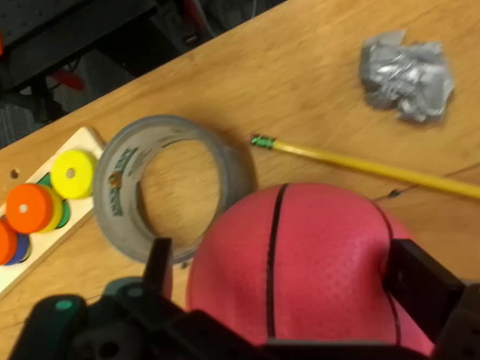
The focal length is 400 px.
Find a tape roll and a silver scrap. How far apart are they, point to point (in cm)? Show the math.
Tape roll: pixel (158, 130), depth: about 25.2 cm
Silver scrap: pixel (407, 80), depth: about 22.1 cm
Offset in the image plane: about 14.3 cm
Depth offset = 25.2 - 22.1 = 3.1 cm
Straight-line distance = sqrt(offset in the image plane^2 + depth offset^2) = sqrt(14.3^2 + 3.1^2) = 14.6 cm
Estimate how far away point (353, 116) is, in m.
0.247
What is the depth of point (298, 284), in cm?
14.9
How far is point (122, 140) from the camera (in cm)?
24.6
